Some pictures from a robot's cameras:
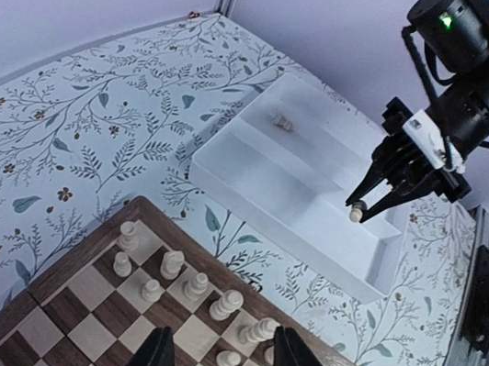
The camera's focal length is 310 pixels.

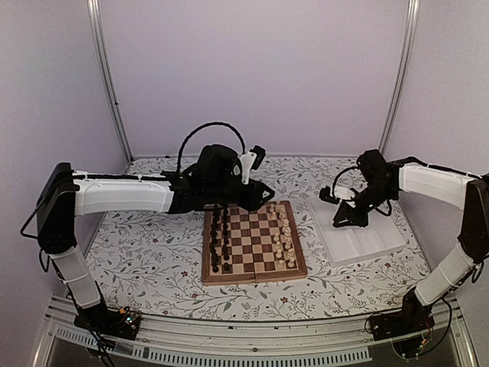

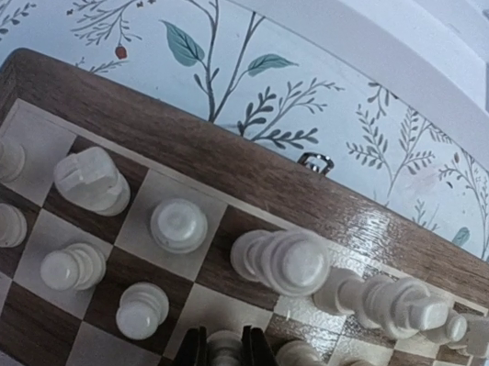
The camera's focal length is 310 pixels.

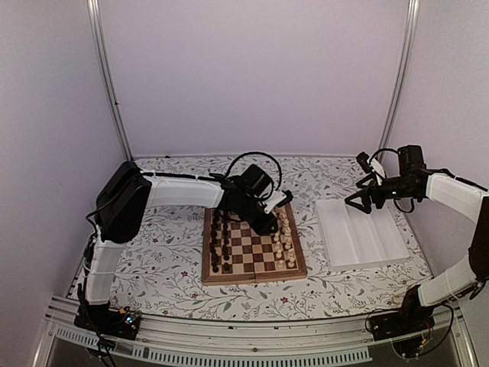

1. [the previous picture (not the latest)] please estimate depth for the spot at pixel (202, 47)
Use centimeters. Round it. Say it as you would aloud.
fifteen centimetres
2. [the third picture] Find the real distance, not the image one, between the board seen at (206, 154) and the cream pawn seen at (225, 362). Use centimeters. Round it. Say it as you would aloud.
seven centimetres
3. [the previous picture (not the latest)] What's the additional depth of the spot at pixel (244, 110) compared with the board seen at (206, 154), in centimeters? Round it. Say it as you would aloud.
three centimetres
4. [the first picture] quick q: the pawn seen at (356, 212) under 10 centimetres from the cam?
no
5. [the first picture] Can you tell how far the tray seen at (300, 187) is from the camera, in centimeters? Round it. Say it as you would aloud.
forty centimetres
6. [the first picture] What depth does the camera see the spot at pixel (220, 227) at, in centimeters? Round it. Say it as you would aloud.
thirty-three centimetres
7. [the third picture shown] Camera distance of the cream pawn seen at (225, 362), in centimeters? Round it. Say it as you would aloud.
seven centimetres
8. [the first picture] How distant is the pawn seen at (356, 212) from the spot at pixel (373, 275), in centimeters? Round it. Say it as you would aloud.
thirteen centimetres
